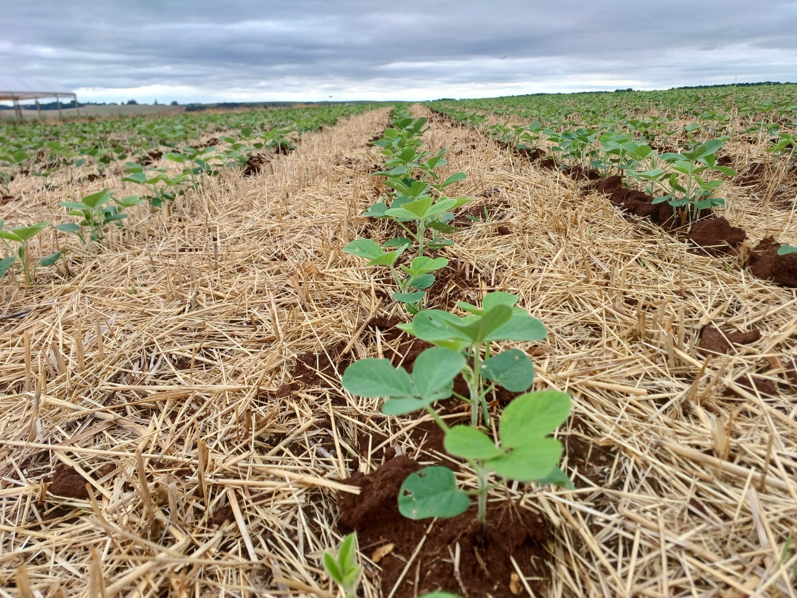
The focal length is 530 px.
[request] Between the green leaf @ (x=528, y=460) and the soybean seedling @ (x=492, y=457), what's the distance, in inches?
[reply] 1.0 inches
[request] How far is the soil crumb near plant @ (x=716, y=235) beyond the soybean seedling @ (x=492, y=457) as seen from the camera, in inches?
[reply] 17.8 inches
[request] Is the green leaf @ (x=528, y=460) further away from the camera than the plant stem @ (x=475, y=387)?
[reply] nope
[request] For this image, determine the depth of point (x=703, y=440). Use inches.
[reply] 17.1 inches
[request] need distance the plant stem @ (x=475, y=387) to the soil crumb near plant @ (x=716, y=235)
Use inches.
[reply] 22.5 inches
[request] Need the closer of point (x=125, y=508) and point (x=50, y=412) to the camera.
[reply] point (x=125, y=508)
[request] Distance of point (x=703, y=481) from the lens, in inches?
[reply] 15.9 inches
